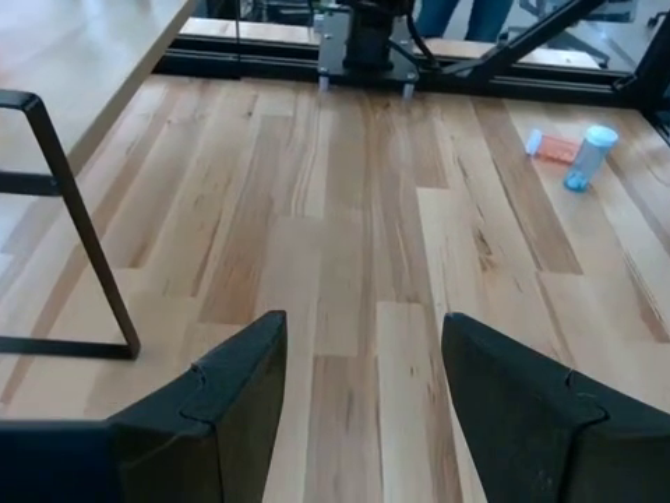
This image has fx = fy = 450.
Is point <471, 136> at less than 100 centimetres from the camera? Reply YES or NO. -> YES
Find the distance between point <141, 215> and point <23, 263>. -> 9.3 centimetres
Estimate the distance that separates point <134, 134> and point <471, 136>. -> 36.6 centimetres
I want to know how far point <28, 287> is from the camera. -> 32.2 centimetres
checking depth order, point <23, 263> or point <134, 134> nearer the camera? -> point <23, 263>
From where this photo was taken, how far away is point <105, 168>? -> 42.4 centimetres
